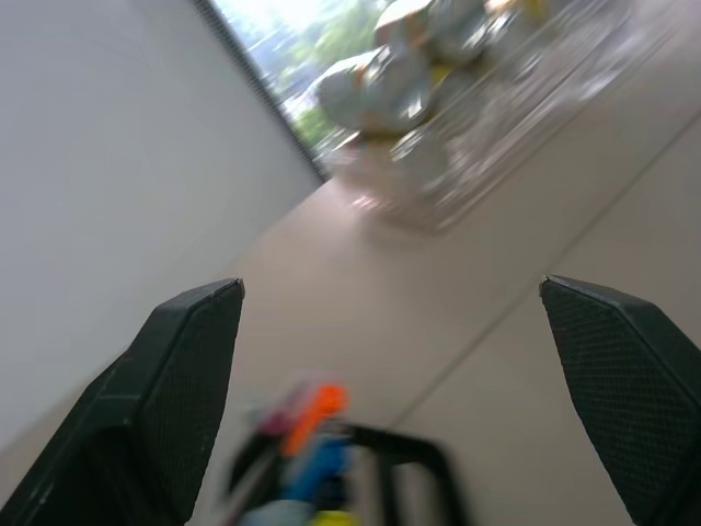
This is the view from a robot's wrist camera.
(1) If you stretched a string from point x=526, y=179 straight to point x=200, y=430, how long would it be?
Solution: about 12.2 inches
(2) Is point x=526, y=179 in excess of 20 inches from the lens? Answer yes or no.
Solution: no
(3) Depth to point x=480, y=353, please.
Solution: about 8.9 inches
